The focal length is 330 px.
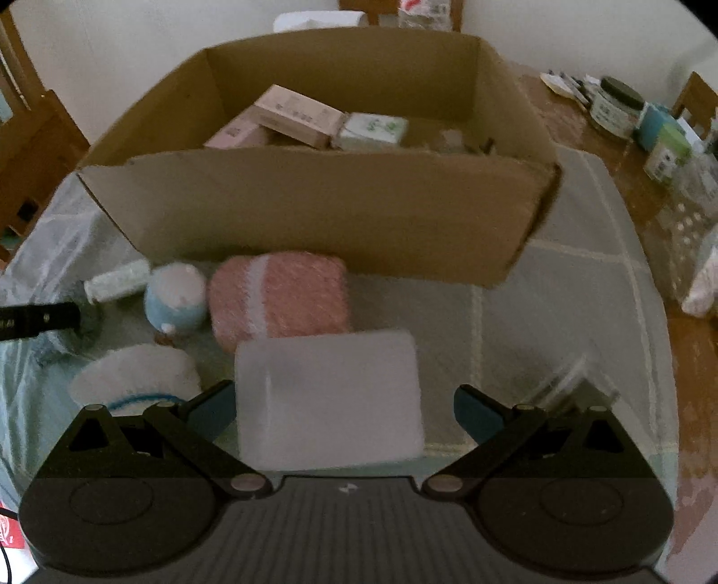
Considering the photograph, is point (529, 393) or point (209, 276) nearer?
point (529, 393)

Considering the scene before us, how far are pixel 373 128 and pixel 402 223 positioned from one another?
0.517 feet

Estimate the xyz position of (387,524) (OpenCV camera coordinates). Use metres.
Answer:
(0.006, 0.034, 0.045)

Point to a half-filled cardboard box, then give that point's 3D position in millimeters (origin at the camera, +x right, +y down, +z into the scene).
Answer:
(323, 211), at (-12, -50, 167)

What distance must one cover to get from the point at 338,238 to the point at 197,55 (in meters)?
0.271

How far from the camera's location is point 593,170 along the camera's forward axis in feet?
0.869

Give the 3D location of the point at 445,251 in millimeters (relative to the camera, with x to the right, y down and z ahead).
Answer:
(55, -32, 182)

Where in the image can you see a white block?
(327, 395)

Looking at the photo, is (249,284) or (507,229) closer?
(507,229)

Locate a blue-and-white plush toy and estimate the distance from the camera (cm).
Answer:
(177, 296), 17.7 cm

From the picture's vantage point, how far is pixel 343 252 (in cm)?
19.8

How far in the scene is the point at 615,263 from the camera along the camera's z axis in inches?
8.22

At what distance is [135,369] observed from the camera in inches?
5.77

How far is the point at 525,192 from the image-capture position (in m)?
0.132

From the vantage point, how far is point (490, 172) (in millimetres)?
126

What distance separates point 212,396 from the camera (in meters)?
0.105

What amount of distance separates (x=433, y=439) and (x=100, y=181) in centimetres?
25.8

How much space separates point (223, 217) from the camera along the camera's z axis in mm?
182

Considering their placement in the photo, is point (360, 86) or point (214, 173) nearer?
point (214, 173)

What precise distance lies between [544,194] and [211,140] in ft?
0.938
